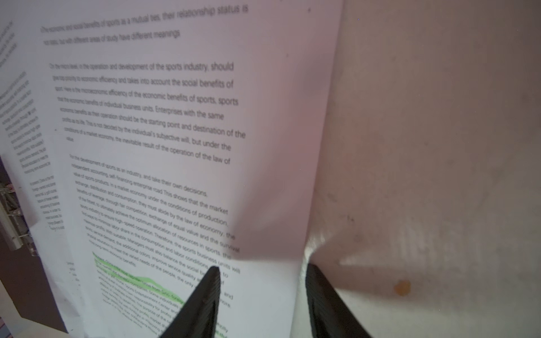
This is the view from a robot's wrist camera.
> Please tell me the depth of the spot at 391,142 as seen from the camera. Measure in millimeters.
69
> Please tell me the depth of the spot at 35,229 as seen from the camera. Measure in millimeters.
208
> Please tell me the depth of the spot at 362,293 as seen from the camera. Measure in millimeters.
89
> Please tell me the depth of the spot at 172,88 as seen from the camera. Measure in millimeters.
95
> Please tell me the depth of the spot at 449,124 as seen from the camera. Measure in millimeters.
62
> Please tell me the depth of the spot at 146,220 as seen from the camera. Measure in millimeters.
131
